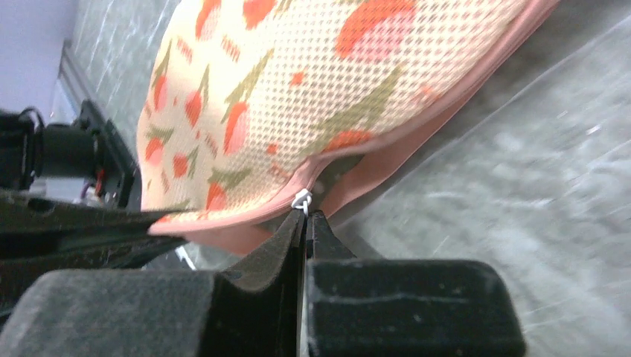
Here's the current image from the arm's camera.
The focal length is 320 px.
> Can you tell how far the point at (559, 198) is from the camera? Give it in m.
The depth is 0.114 meters.
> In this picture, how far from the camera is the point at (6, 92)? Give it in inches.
That's 21.6 inches.
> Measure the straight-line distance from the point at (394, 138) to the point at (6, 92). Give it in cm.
Roughly 71.9 centimeters.
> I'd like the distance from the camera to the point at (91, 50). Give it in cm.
I'd say 47.3 centimeters.
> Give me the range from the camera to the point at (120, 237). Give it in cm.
The depth is 16.4 centimeters.
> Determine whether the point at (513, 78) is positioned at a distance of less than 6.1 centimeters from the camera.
no
